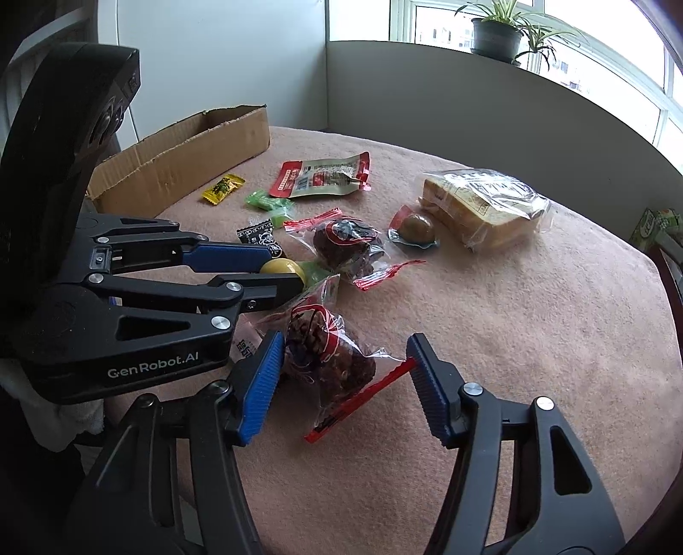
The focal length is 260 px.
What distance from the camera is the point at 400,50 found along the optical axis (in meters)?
0.53

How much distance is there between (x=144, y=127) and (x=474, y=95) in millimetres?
761

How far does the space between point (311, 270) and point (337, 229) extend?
30 mm

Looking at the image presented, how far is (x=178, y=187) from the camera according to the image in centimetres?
23.8

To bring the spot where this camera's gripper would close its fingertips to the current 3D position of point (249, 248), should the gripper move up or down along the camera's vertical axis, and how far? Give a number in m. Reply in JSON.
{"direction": "up", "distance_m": 0.050}

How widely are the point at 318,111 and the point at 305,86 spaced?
11.1 cm

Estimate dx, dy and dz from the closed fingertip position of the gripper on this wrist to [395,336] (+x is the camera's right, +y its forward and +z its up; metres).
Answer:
(0.028, 0.011, 0.000)

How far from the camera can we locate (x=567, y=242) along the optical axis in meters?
0.20

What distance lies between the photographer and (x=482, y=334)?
13.8 centimetres

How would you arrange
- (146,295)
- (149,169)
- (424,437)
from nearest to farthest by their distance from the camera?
1. (146,295)
2. (424,437)
3. (149,169)

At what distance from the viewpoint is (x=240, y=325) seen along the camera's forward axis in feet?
0.47

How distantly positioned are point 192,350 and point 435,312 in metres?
0.13

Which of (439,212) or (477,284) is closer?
(477,284)

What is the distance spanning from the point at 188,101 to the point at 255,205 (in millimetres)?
374

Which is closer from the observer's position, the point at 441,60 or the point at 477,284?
the point at 477,284

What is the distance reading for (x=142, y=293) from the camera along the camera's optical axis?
0.247ft

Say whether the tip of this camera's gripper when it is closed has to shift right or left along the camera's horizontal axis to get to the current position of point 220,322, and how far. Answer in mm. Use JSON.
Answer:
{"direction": "left", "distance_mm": 44}

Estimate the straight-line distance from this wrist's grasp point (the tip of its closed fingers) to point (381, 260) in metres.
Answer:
0.05

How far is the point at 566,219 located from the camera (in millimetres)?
230

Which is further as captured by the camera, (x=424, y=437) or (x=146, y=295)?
(x=424, y=437)

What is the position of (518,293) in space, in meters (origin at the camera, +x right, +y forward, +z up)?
(0.128, 0.160, -0.017)

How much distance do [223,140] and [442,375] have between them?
313 millimetres

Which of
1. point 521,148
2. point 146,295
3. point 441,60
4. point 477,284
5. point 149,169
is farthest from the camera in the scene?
point 521,148

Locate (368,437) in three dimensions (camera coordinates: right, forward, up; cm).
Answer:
(1.2, 10.2, -7.7)

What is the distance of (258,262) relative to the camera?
0.536 ft

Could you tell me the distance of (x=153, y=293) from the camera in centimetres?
7.8

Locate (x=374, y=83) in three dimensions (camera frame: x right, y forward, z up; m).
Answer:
(0.094, 0.635, 0.551)
